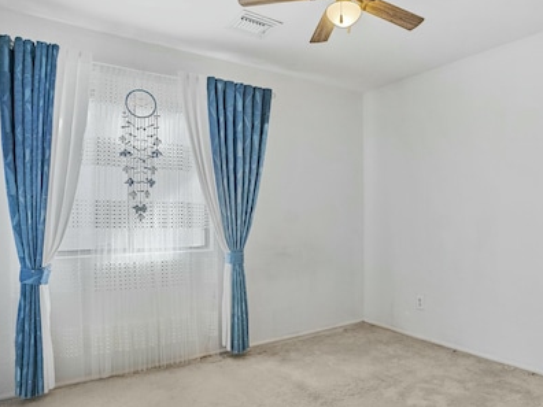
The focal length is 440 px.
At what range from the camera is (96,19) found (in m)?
3.13

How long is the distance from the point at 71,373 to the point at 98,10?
2.38 meters

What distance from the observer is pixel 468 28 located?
297 centimetres

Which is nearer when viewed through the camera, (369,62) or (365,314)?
(369,62)

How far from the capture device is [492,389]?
2674 mm

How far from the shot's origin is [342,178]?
14.5ft

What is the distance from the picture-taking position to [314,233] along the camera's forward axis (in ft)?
13.9

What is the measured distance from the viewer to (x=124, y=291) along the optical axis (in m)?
3.24

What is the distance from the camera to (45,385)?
284 cm

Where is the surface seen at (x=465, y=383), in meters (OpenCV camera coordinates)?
(1.30, 1.21, 2.80)

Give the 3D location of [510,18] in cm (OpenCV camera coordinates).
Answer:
(160, -124, 279)

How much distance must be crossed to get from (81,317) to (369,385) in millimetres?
1979

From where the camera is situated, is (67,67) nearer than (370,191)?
Yes

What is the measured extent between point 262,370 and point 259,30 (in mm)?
2448

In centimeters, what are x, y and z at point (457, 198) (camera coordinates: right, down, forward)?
(158, -5, 357)

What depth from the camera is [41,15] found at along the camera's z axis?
3.09m

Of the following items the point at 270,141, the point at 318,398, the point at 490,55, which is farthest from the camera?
the point at 270,141

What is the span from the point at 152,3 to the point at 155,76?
600mm

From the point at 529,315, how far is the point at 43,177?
11.2 ft

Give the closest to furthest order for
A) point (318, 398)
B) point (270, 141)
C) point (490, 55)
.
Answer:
point (318, 398) < point (490, 55) < point (270, 141)

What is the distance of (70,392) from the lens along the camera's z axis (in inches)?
116

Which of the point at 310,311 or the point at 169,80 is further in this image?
the point at 310,311

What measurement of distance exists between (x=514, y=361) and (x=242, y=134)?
2.75 m
